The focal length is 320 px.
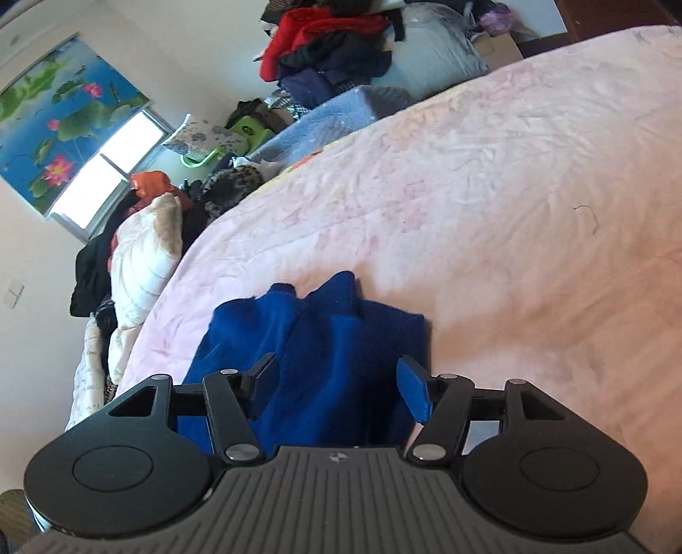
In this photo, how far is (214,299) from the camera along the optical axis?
0.402 meters

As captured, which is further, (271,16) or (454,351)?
(271,16)

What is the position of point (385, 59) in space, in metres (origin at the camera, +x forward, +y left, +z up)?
(1.100, -0.200, 0.962)

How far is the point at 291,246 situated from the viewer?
1.115 feet

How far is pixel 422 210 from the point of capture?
0.777 feet

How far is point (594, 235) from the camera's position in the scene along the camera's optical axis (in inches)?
5.16

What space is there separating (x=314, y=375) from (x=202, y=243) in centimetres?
47.2

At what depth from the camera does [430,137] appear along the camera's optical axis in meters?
0.289

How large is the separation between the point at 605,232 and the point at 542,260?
0.143 ft

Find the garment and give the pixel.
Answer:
[324, 341]

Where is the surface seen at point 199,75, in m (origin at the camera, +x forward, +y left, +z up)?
(2.030, 1.154, 1.742)

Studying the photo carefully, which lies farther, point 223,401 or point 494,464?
point 223,401

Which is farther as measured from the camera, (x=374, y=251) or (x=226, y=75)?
(x=226, y=75)

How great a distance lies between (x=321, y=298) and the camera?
0.233 m

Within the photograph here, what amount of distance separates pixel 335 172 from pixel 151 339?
43.8 centimetres

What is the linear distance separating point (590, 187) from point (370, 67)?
1.270 metres

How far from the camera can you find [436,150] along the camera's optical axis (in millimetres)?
269

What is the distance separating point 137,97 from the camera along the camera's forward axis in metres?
1.748
